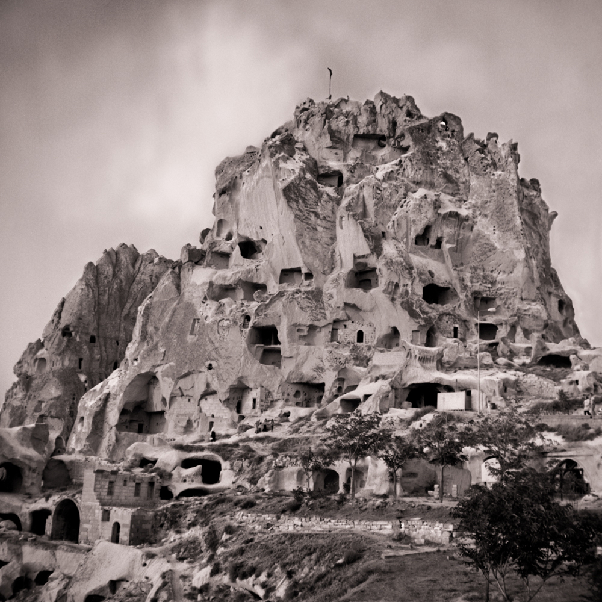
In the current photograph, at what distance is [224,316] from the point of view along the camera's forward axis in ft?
233

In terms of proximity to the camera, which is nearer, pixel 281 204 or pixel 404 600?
pixel 404 600

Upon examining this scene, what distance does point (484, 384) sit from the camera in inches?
2092

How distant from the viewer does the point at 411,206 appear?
71125mm

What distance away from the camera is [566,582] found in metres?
23.0

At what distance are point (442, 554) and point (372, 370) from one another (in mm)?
34623

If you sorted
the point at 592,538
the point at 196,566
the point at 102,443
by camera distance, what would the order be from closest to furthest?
the point at 592,538 → the point at 196,566 → the point at 102,443

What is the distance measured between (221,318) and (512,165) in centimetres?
3180

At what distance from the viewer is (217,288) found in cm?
7431

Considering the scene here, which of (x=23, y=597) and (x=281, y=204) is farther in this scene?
(x=281, y=204)

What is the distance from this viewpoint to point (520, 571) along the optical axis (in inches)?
784

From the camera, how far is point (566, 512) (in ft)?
67.6

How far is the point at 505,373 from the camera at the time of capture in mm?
55281

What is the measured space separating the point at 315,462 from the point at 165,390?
31110 mm

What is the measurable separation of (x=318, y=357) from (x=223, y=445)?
15.8 m

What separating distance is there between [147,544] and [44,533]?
1064 centimetres

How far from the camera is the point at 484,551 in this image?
66.4ft

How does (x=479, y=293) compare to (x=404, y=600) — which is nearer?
(x=404, y=600)

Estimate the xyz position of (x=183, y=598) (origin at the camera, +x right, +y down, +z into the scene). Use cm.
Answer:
(-482, 1219, 3152)

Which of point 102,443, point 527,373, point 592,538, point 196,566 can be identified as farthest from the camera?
point 102,443

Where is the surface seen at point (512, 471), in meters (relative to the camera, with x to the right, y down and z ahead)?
(8.57, 6.90, 31.25)

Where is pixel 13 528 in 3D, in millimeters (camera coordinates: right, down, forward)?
(-17400, 13756, 46594)

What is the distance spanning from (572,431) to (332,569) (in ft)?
61.2
